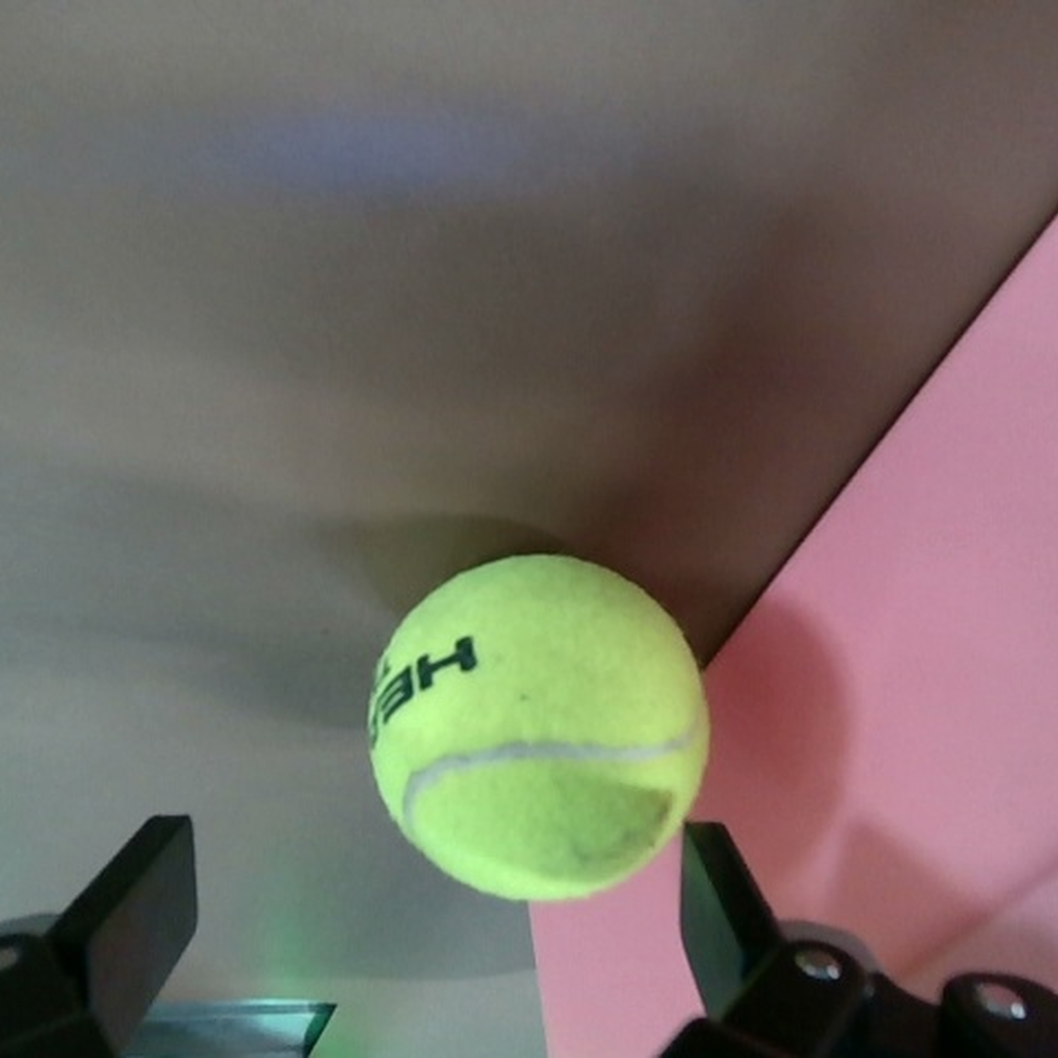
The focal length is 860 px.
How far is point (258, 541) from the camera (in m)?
0.16
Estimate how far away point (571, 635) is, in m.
0.15
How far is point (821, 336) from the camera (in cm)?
15.8
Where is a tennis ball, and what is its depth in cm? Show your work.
Pixel: (536, 704)
Opposite edges: (537, 556), (537, 898)
Apparent size = 898 − 556 = 342 px
Actual size ≈ 6.1 cm
Distance from the camera = focal length × actual size ÷ apparent size = 860 × 6.1 ÷ 342 = 15.3 cm
